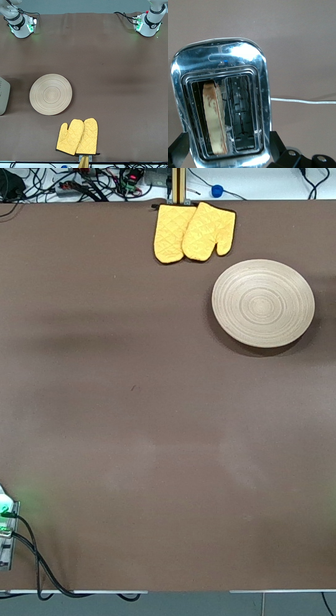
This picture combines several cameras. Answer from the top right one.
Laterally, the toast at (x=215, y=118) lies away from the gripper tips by 2.2 cm left.
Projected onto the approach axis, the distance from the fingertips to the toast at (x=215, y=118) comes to 3.1 cm.
